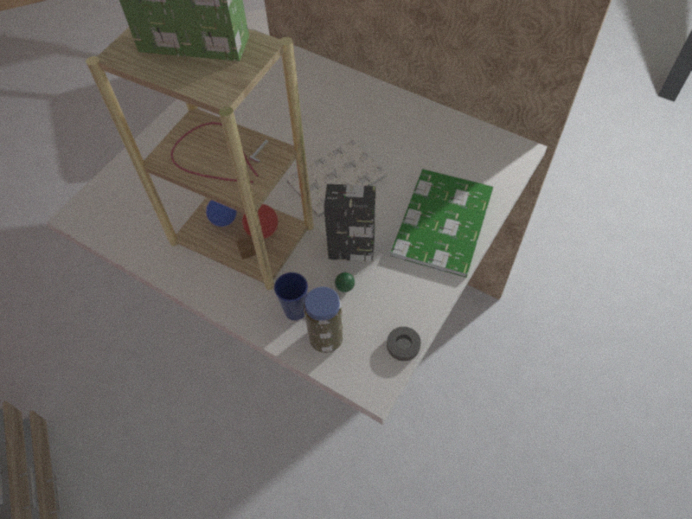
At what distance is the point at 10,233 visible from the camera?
2.549 metres

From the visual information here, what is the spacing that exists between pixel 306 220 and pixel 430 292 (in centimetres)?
31.3

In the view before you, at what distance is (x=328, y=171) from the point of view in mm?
1502

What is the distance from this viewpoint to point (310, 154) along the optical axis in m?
1.549

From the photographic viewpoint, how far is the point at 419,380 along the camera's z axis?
2170 mm

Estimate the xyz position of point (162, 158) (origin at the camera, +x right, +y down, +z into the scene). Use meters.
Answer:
(-0.350, -0.192, 1.205)

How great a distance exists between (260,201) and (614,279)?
1.690m

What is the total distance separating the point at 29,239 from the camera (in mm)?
2532

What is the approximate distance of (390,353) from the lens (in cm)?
125.0

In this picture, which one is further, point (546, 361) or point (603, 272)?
point (603, 272)

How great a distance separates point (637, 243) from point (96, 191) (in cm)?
196.5

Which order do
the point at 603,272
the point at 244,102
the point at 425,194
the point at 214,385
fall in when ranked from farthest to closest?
the point at 603,272, the point at 214,385, the point at 244,102, the point at 425,194

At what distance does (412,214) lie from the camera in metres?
1.424

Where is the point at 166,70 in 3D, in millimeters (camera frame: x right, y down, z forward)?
(-276, -291, 974)

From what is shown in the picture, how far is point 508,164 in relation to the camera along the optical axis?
151.5 cm

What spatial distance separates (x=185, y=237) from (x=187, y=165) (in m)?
0.254

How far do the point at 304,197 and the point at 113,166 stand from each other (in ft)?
1.756

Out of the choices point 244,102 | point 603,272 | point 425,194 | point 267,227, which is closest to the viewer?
point 267,227

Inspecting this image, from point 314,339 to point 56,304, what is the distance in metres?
1.536

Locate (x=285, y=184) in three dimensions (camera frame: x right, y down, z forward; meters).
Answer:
(-0.144, -0.177, 1.499)

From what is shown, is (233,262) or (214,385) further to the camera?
(214,385)

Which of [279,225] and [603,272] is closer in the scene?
[279,225]

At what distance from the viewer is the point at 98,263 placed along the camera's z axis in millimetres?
2462
